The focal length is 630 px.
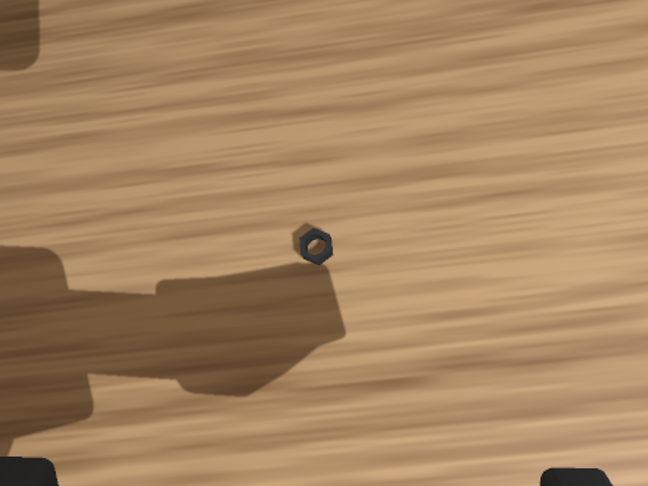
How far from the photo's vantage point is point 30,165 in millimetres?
230

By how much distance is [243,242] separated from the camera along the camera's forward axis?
208mm

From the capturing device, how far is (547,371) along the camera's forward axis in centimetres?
18.0

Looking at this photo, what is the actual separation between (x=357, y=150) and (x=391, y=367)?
72 millimetres

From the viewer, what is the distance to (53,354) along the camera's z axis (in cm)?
20.6

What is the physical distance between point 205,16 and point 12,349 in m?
0.13

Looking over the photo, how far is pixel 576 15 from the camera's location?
0.704 ft

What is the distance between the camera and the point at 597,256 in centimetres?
18.8

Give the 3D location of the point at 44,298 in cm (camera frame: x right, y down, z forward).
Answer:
(-9.2, 1.8, 21.3)

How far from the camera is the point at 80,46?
0.24 metres

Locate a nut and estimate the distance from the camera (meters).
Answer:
[310,239], 0.202 meters

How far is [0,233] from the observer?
22.3cm

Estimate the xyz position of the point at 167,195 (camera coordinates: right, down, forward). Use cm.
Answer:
(-5.3, -1.6, 21.7)
